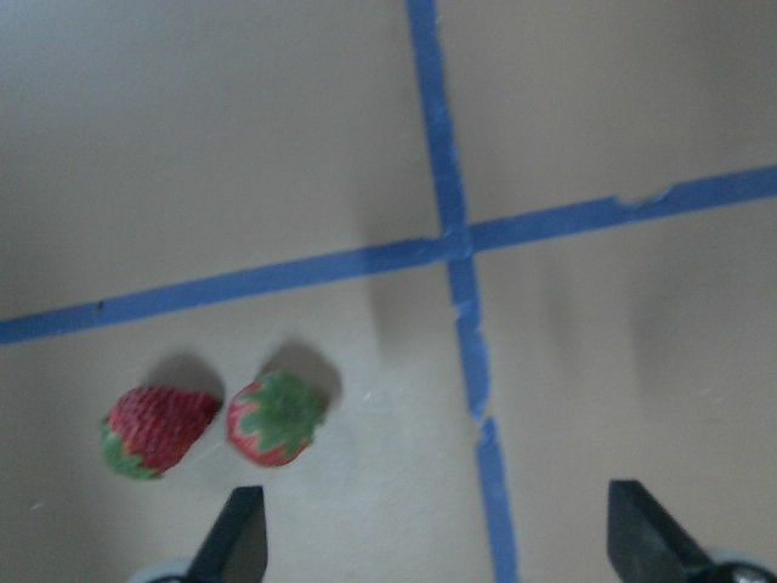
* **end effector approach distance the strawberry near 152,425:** 3.3 centimetres
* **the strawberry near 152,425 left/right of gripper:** left
